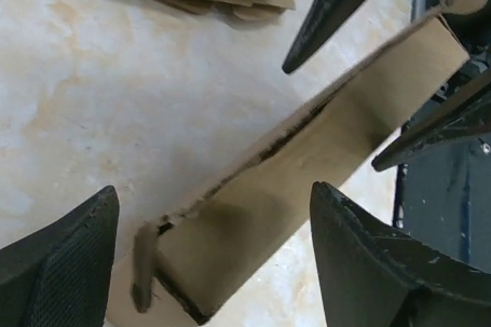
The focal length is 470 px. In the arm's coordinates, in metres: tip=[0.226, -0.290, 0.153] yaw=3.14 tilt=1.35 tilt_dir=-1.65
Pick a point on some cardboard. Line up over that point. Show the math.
Cardboard: at (239, 217)
Where the gripper would land: (216, 195)
Error right in the image ≈ 0.009 m
Error up in the image ≈ -0.006 m
Image right, in the arm's axes = (cos(yaw), sin(yaw)) = (cos(3.14), sin(3.14)) = (-1.000, 0.002)
Image up, in the arm's axes = (-sin(yaw), cos(yaw)) = (-0.002, -1.000)
Move = error right · image right + error up · image up = 0.009 · (-1.000, 0.002) + (-0.006) · (-0.002, -1.000) = (-0.009, 0.006) m
Goal = tip + move = (0.226, -0.290) + (-0.009, 0.006) = (0.217, -0.284) m
Distance to move = √((-0.009)² + 0.006²) = 0.011 m
Lined up to begin with (within 0.02 m)? 0.011 < 0.02, so yes
